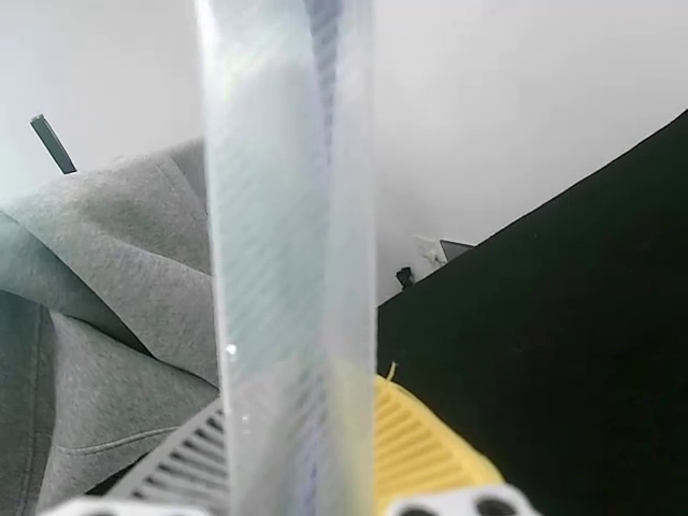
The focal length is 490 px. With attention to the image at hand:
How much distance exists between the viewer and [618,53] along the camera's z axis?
717 mm

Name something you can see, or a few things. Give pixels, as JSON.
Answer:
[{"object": "translucent pouch", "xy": [285, 269]}]

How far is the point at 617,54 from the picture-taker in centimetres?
71.9
